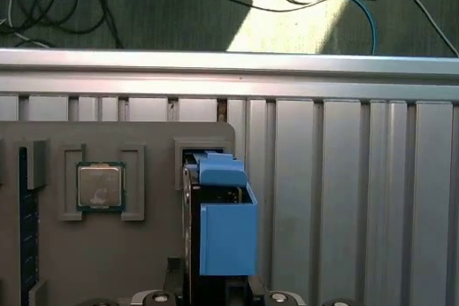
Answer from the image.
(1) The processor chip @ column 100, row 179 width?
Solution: 3.4 cm
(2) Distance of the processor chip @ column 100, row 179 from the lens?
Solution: 26.2 cm
